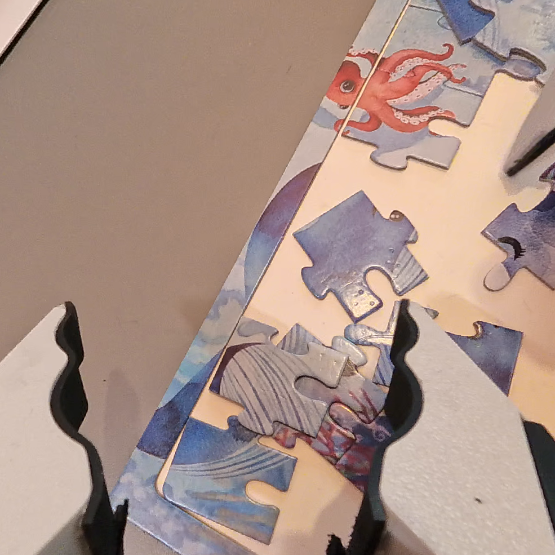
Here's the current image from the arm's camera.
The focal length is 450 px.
> In this picture, how far from the camera is the spot at x=136, y=411, in centimeters?
17.9 cm.
> What depth does the camera see the spot at x=63, y=520 at, in centimeters?
6.0 cm.
> When you look at this picture and think about how far things are from the camera, which would you say is nearer, the spot at x=229, y=507 or the spot at x=407, y=106?
The spot at x=229, y=507.
> Tell me how far into the scene the spot at x=194, y=342 sits, measured from the camera. [centimeters]
18.7 cm.
